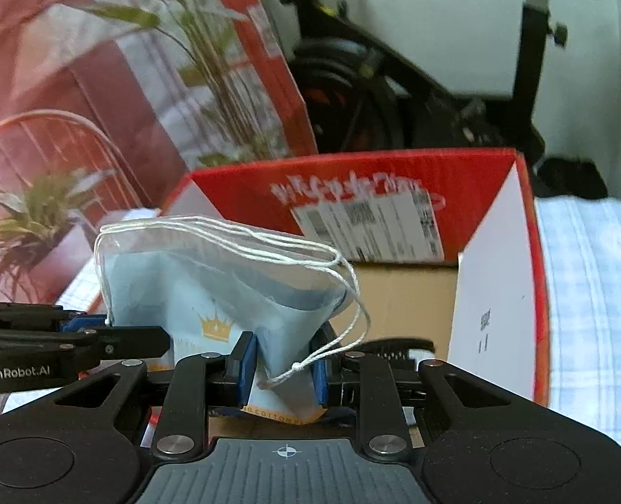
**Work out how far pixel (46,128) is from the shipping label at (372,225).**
Approximately 561 millimeters.

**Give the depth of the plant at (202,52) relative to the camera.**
Looks like 671 millimeters.

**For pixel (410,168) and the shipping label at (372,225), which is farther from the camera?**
The farther one is the shipping label at (372,225).

